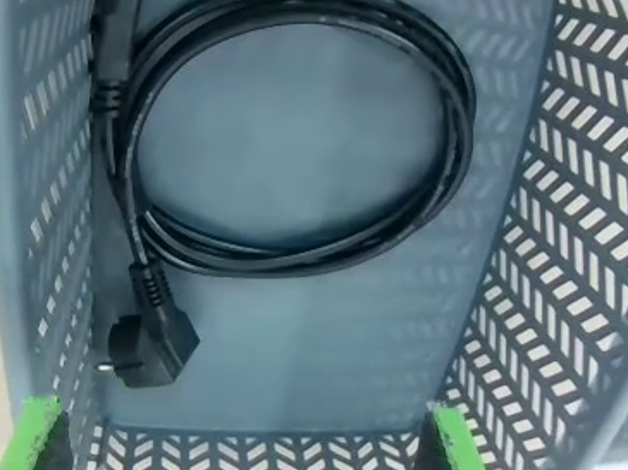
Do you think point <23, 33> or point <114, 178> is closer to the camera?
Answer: Point <23, 33>
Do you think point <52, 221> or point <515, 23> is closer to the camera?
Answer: Point <52, 221>
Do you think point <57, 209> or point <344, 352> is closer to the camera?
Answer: Point <57, 209>
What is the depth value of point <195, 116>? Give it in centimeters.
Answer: Roughly 25.9 centimeters
